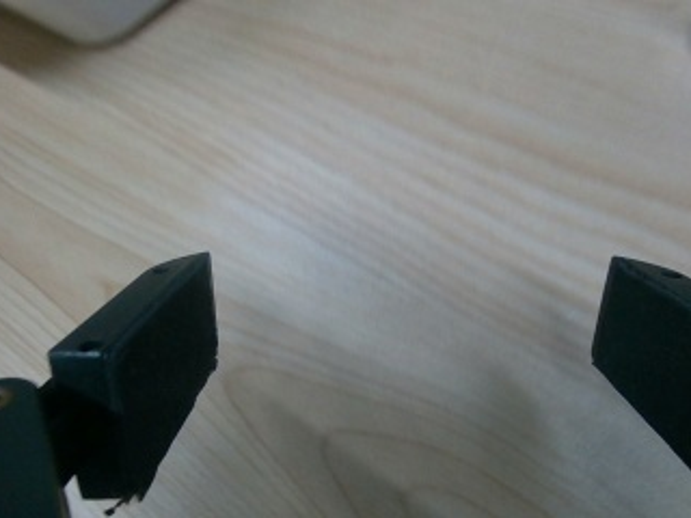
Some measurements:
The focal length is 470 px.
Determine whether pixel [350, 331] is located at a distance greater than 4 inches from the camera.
yes

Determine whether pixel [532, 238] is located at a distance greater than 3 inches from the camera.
yes

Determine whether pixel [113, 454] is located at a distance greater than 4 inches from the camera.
no

